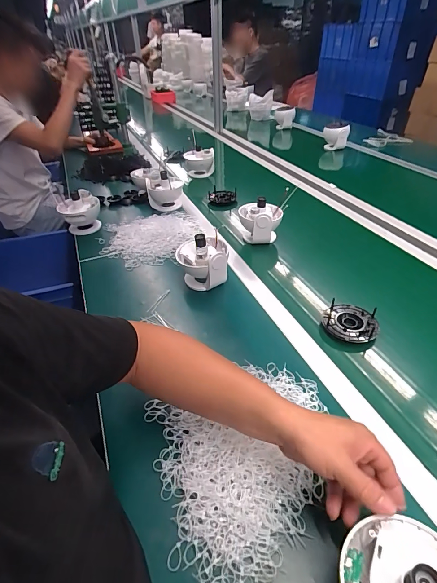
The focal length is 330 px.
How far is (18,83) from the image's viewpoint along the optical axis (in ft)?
3.85

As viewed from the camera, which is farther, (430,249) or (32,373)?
(430,249)

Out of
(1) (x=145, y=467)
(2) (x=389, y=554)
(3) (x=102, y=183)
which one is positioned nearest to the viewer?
(2) (x=389, y=554)

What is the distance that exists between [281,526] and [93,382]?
27.1cm

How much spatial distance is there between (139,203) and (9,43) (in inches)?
27.30

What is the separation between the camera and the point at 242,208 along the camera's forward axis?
91.1 centimetres

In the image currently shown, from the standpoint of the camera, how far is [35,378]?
27.2 cm

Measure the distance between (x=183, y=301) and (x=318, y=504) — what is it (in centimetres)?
45.1

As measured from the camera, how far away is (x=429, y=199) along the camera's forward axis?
130.4cm

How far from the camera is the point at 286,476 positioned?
0.41 metres

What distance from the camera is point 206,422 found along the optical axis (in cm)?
47.0

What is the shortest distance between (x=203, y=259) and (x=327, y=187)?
2.527 feet

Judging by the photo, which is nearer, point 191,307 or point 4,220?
point 191,307

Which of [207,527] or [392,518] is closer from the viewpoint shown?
[392,518]

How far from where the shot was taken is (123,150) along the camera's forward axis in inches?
58.15

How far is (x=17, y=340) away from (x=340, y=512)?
0.36m

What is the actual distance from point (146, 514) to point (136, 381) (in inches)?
6.19

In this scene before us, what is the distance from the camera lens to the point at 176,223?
37.89 inches

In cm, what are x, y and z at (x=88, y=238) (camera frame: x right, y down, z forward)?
(-37.2, -15.1, 94.0)

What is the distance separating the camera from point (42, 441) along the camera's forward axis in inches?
10.27

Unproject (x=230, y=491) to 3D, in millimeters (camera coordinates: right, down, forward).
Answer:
(15, 240, 395)

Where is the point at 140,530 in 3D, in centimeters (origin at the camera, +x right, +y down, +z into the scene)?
(-9.2, 28.1, 38.7)

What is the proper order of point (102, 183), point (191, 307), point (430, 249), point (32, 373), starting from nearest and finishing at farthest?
point (32, 373) → point (191, 307) → point (430, 249) → point (102, 183)
